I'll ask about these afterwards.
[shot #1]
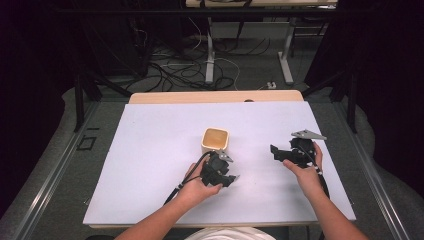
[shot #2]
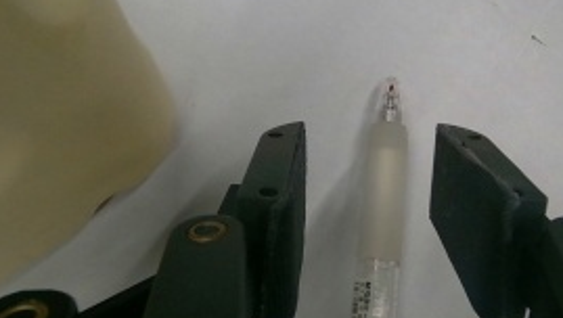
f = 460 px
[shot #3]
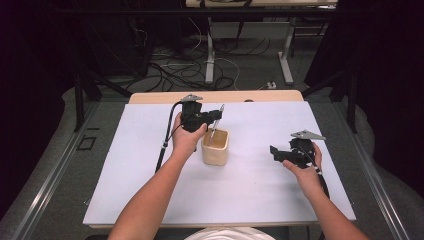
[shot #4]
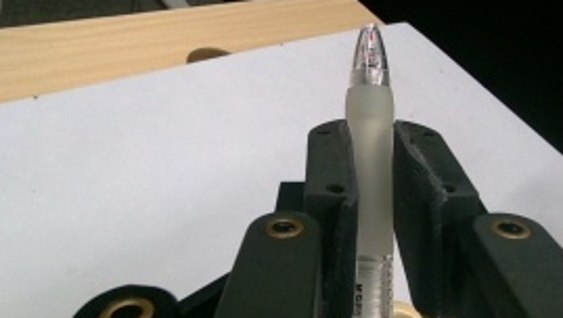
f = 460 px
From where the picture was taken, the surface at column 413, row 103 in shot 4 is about 412mm away.
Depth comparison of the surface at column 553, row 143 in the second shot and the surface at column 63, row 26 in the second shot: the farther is the surface at column 553, row 143 in the second shot.
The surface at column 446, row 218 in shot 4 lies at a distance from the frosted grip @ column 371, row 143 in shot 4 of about 32mm.
